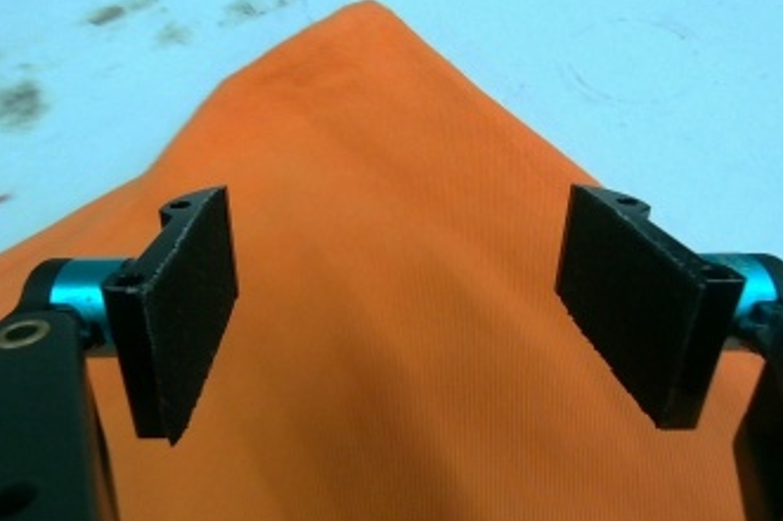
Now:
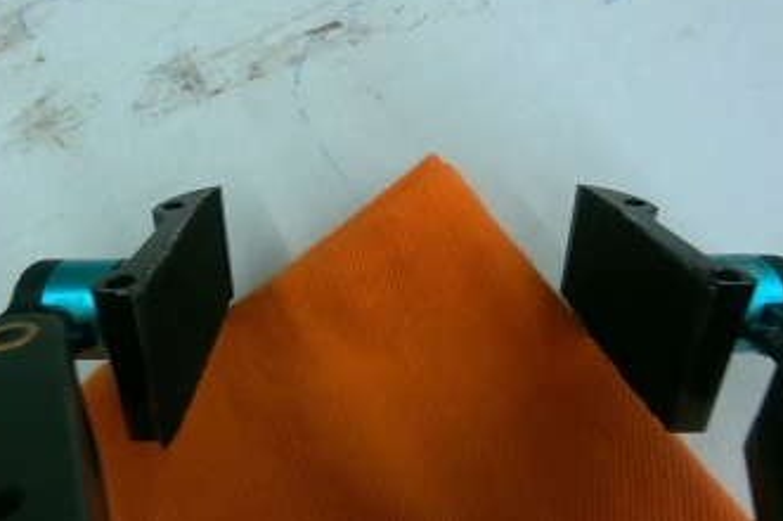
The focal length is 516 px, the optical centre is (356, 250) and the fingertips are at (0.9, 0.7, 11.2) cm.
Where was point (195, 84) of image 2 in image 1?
[250, 10]
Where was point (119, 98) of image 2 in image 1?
[210, 21]
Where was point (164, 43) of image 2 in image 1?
out of view
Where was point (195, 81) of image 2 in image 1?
[249, 10]
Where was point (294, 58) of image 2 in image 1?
out of view
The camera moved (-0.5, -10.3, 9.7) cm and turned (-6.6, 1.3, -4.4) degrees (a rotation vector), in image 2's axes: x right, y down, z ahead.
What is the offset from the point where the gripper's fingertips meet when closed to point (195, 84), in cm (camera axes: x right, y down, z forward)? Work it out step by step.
Match in image 1: (250, 10)
Lens distortion: small
Corrected for the turn = (250, 10) rotated by (6.6, -1.3, 4.4) degrees = (253, -77)
Disparity in y = -77 - 84 = -161 px
Pixels from centre = -77 - 250 = -327 px
Depth = (focal length · move down - pixels from centre · move ahead) / disparity = (516 · (-10.3) - (-327) · 9.7) / (-161) = (-5314.8 - (-3171.9)) / (-161) = -2142.9 / (-161) = 13.3 cm
Right of the camera = (x - centre x) · depth / focal length = (195 - 356) · 13.3 / 516 = -4.1 cm
Down from the camera = (y - centre y) · depth / focal length = (84 - 250) · 13.3 / 516 = -4.3 cm
From the fingertips = (right, down, depth) - fingertips = (-4.1, -4.3, 13.3) - (0.9, 0.7, 11.2) = (-5.0, -5.0, 2.1) cm
Would closing now pinch that exact spot? no
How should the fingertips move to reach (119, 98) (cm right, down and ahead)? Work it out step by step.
Match in image 1: (210, 21)
Lens distortion: small
Corrected for the turn = (210, 21) rotated by (6.6, -1.3, 4.4) degrees = (209, -68)
Disparity in y = -68 - 98 = -166 px
Pixels from centre = -68 - 250 = -318 px
Depth = (focal length · move down - pixels from centre · move ahead) / disparity = (516 · (-10.3) - (-318) · 9.7) / (-166) = (-5314.8 - (-3084.6)) / (-166) = -2230.2 / (-166) = 13.4 cm
Right of the camera = (x - centre x) · depth / focal length = (119 - 356) · 13.4 / 516 = -6.2 cm
Down from the camera = (y - centre y) · depth / focal length = (98 - 250) · 13.4 / 516 = -3.9 cm
From the fingertips = (right, down, depth) - fingertips = (-6.2, -3.9, 13.4) - (0.9, 0.7, 11.2) = (-7.1, -4.6, 2.2) cm
Would closing now pinch that exact spot? no
